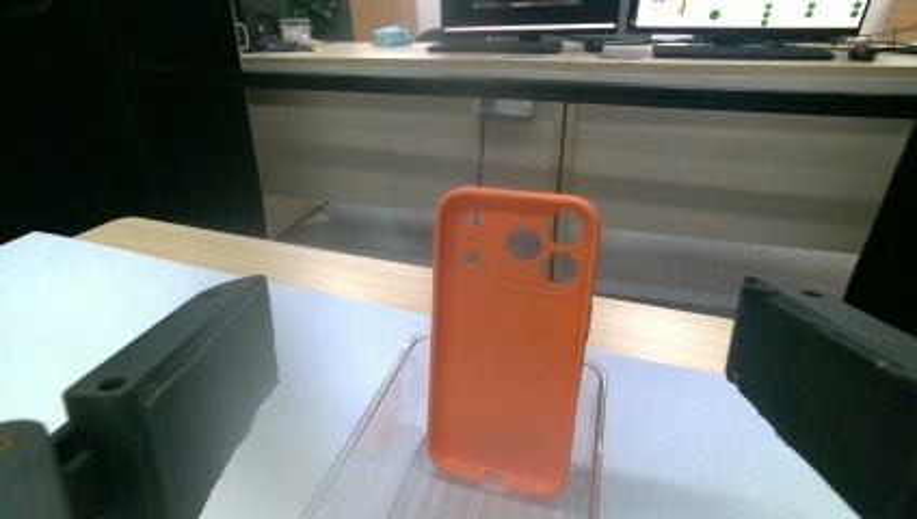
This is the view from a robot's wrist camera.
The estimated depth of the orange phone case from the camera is 23 cm.
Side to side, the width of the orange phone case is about 7 cm.
